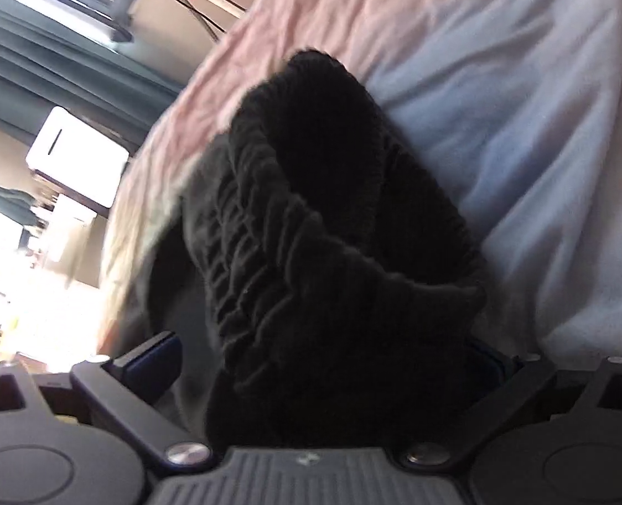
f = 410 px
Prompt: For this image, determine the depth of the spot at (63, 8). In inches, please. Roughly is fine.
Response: ~54 in.

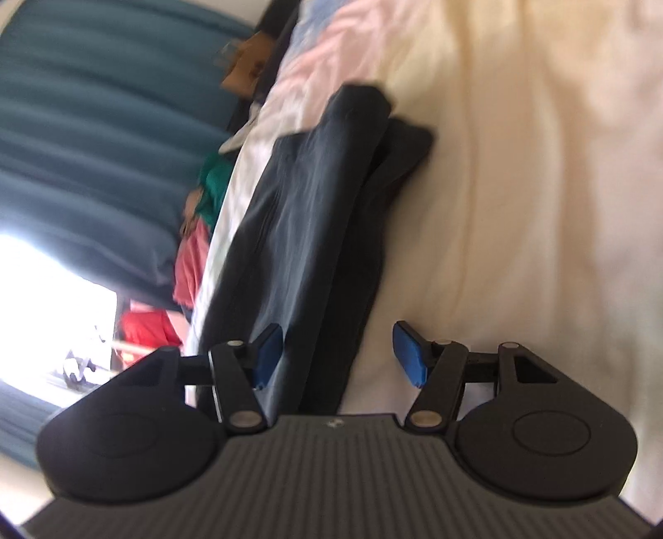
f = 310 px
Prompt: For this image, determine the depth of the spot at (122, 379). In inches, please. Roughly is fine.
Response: ~3 in.

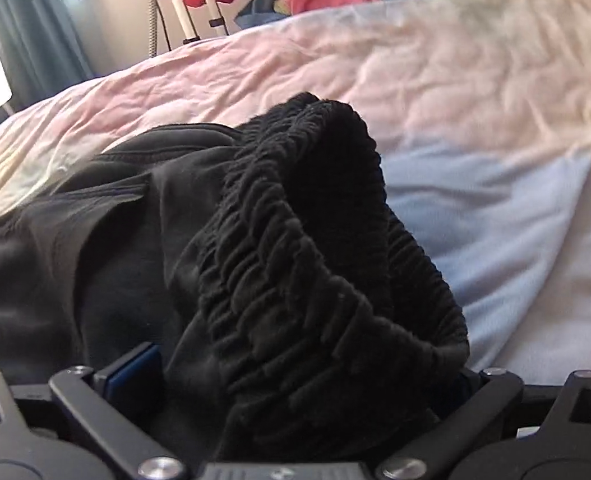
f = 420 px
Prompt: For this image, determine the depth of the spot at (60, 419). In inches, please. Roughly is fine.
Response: ~3 in.

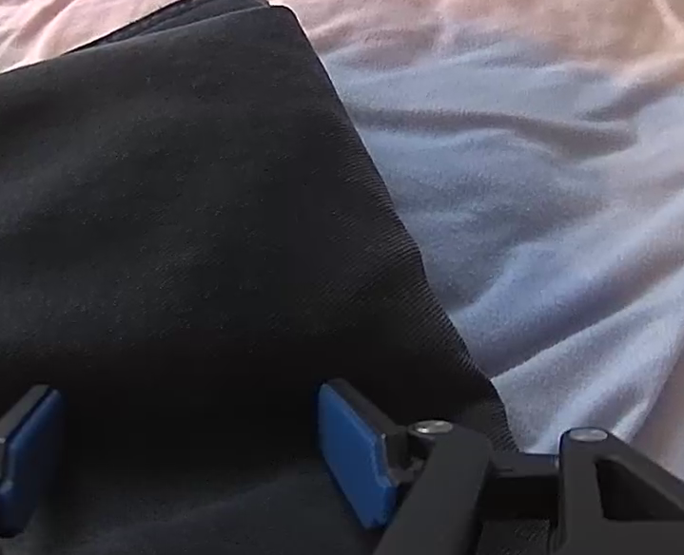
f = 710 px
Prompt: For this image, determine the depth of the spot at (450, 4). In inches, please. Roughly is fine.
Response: ~12 in.

